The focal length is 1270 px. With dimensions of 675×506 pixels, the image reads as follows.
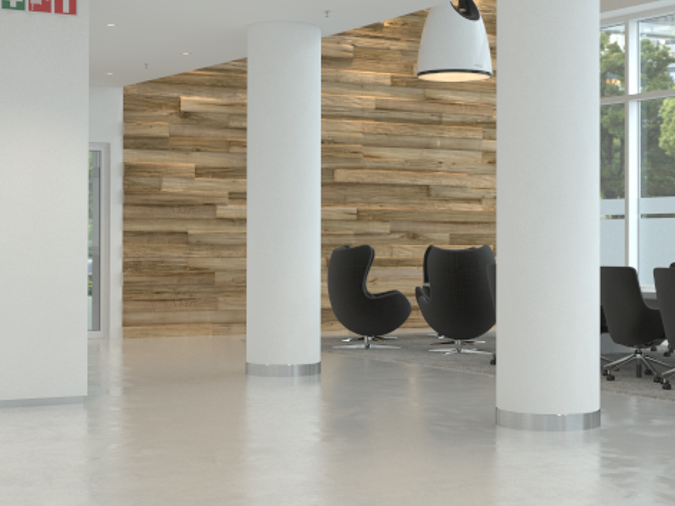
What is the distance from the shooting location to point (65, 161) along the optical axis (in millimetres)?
9235

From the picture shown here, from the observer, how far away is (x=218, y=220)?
16.4m

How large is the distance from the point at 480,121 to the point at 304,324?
25.4 feet

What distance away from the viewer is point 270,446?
7.25 metres

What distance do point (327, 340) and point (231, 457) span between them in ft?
27.3

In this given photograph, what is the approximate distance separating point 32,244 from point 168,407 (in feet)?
4.96

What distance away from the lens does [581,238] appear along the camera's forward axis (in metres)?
7.81

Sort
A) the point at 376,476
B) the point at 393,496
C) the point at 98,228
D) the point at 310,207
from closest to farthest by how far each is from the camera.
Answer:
the point at 393,496, the point at 376,476, the point at 310,207, the point at 98,228

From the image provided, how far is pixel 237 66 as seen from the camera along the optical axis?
54.0ft

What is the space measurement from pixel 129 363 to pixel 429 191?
6.54m

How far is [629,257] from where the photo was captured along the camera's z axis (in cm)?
1703

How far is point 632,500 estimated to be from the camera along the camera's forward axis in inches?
221

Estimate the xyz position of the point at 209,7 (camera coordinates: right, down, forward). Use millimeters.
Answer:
(-1048, -2023, 10529)

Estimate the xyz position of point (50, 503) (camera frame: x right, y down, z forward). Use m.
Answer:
(-1.26, 1.10, 5.69)

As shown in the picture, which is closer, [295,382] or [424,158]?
[295,382]

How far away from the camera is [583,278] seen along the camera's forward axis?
7819mm

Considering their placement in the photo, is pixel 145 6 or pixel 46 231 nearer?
pixel 46 231

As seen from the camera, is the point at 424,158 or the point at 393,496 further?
the point at 424,158

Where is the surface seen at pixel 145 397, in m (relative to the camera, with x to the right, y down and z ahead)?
(-1.43, 1.08, 9.62)

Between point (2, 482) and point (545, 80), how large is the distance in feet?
12.9

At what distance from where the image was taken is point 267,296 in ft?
36.6

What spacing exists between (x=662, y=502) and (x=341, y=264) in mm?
8347

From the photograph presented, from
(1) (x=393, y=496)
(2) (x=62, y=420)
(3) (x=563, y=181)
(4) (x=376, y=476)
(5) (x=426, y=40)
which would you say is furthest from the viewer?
(5) (x=426, y=40)
